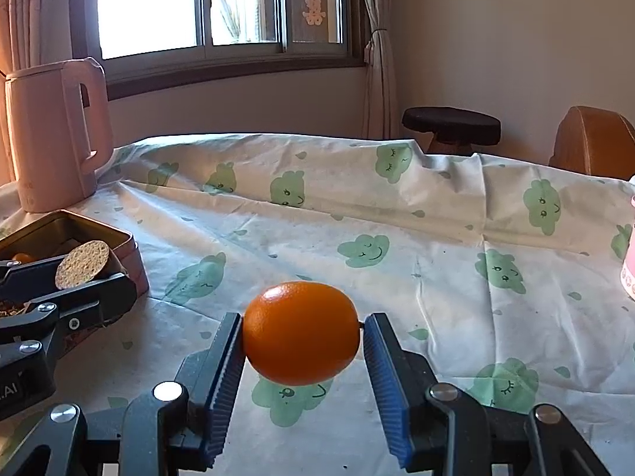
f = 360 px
To reach the round orange at pixel (299, 328) starting at the pink kettle, which would be the wrong way to move in the image, left or right?
left
If the pink kettle is to end up where the round orange at pixel (299, 328) is now, must it go left or right in the camera view?
right
If this photo were rotated 180 degrees, which would then sit nearer the bottom edge, the round orange at pixel (299, 328) or the pink kettle?
the pink kettle
In image coordinates where y increases downward, which object has the bigger y value: the pink kettle or the round orange at pixel (299, 328)?
the round orange
